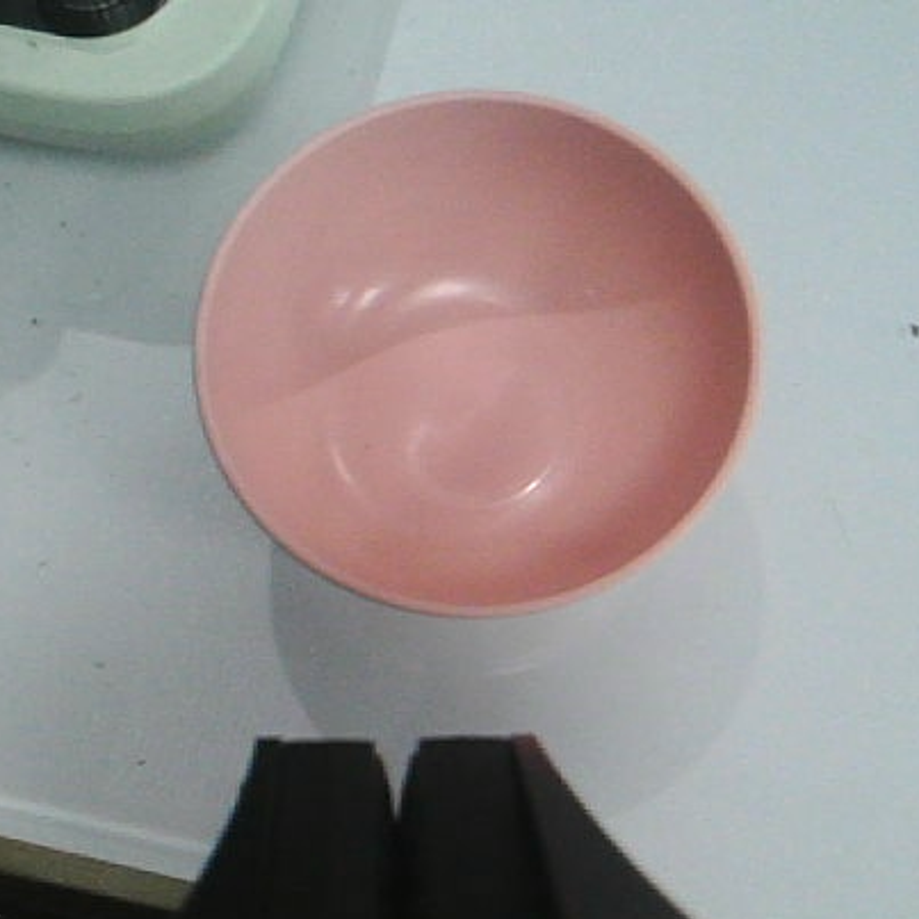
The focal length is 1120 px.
### how wide the pink bowl near 477,347 is? Answer in mm. Write numbers in words.
One hundred thirty-four millimetres

